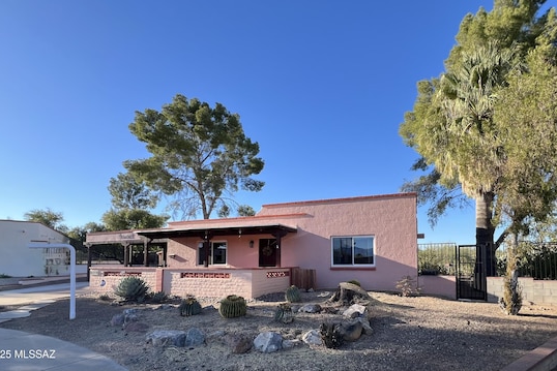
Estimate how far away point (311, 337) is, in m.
7.215
